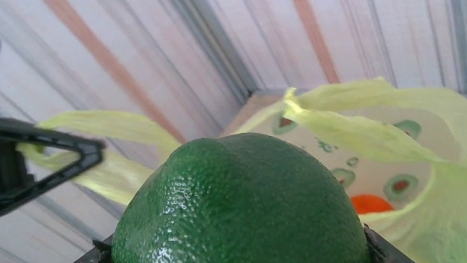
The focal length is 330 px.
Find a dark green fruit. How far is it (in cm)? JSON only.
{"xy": [241, 238], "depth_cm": 6.5}
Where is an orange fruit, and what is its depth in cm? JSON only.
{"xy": [371, 203], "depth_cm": 44.7}
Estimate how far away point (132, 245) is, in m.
0.071
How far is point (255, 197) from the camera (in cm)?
7.1
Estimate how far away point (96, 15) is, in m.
0.698
